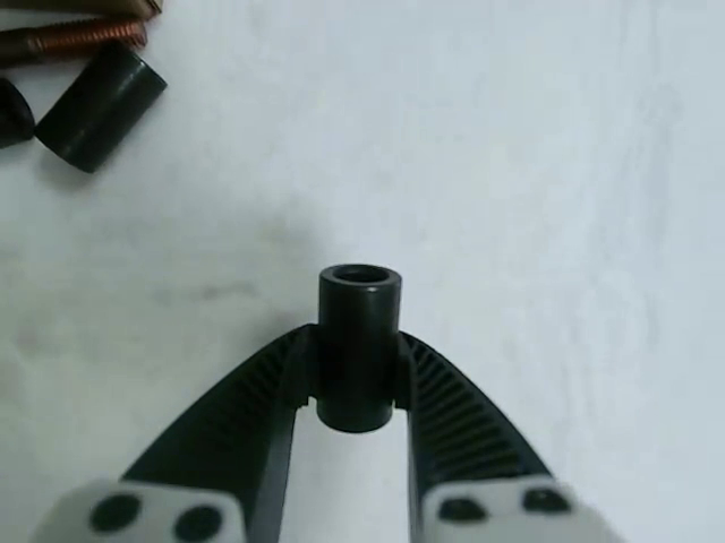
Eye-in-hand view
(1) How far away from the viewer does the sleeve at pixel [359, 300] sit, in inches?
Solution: Close to 4.7 in.
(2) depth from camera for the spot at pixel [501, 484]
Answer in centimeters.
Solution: 7.9 cm, roughly.
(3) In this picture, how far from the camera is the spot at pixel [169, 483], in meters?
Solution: 0.081 m from the camera.
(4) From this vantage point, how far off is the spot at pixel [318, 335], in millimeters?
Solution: 131 mm from the camera.
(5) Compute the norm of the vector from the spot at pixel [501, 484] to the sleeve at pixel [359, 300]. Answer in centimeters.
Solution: My estimate is 5.3 cm.
